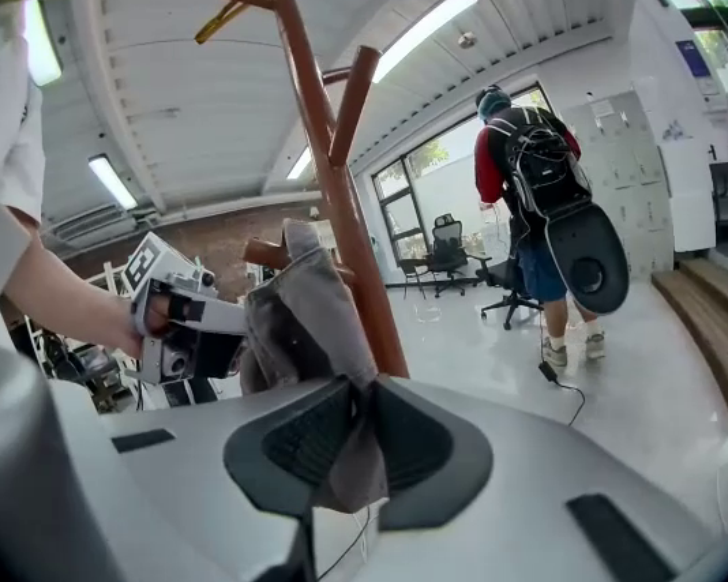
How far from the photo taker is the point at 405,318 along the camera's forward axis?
2.605m

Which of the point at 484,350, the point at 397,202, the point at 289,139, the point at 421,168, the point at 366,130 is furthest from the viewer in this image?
the point at 397,202

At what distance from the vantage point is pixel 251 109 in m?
1.663

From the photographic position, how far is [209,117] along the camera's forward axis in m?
1.495

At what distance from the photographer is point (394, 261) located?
4.563 m

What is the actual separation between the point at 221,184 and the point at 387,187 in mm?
3303

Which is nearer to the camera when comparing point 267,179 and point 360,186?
point 267,179

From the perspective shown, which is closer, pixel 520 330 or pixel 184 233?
pixel 520 330

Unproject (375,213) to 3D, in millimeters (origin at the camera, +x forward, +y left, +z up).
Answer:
(4358, -256, 1725)

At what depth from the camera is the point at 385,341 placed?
0.194 m

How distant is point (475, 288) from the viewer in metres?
2.856

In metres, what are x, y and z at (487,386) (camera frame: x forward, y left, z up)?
(1.103, -0.752, -0.598)

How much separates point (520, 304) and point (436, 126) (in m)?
2.912

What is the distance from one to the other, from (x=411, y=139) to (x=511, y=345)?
11.210 ft

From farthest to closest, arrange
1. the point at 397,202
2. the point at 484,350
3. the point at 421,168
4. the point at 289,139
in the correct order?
the point at 397,202 > the point at 421,168 > the point at 289,139 > the point at 484,350

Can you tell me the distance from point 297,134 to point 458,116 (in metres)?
2.417

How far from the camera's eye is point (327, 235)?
4.556 meters

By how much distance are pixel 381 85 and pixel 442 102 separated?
3.493 feet

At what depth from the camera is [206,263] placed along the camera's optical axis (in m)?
3.234

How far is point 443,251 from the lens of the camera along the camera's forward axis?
319.3 cm

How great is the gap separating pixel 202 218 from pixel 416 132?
417.1 cm

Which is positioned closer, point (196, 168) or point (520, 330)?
point (520, 330)

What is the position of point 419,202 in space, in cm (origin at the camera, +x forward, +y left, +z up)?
(365.2, -106.2, 169.5)
